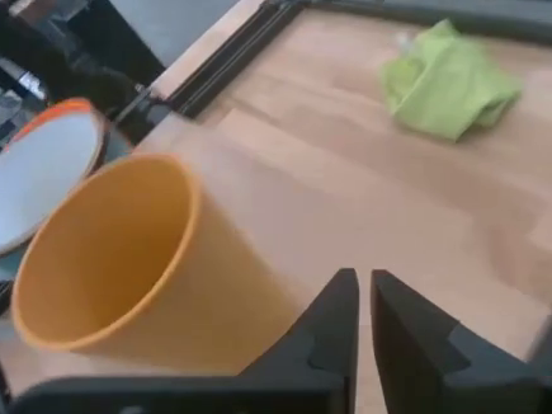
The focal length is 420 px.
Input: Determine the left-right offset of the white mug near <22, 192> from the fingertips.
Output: 173 millimeters left.
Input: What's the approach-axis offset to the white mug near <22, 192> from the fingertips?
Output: 109 millimeters.
